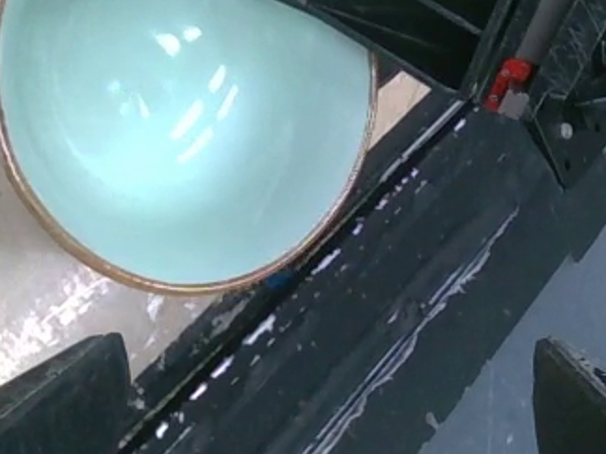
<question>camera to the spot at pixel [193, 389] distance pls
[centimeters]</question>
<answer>32.7</answer>
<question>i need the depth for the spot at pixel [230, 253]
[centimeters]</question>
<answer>24.3</answer>
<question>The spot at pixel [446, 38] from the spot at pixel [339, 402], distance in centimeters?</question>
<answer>19.4</answer>
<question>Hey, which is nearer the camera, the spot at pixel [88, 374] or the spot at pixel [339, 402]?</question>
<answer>spot at pixel [88, 374]</answer>
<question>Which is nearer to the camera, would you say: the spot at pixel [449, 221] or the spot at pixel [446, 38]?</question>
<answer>spot at pixel [446, 38]</answer>
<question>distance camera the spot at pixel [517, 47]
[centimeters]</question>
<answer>21.7</answer>
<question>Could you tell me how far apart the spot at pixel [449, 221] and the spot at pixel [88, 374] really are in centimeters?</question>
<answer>30.5</answer>
